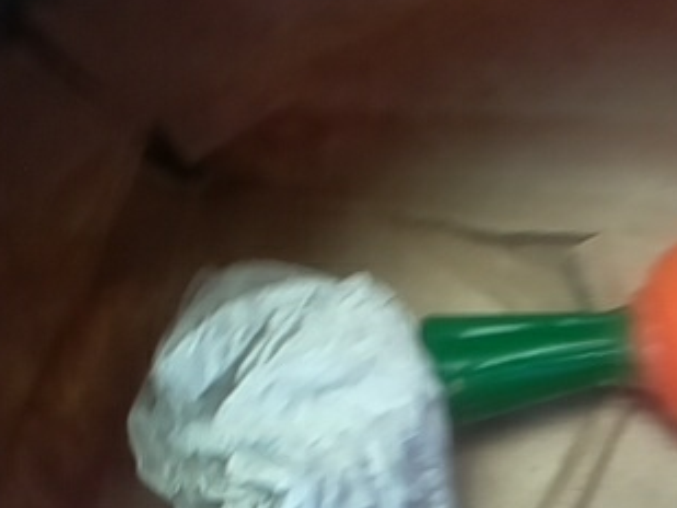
Pixel (505, 185) is more remote from the camera than pixel (277, 301) by 1.4 in.
In this image, the depth of pixel (360, 257) is roughly 5.5 in.
The distance of pixel (439, 178) from pixel (491, 423) is about 1.9 in.
The camera sees pixel (491, 423) at a depth of 4.8 in.
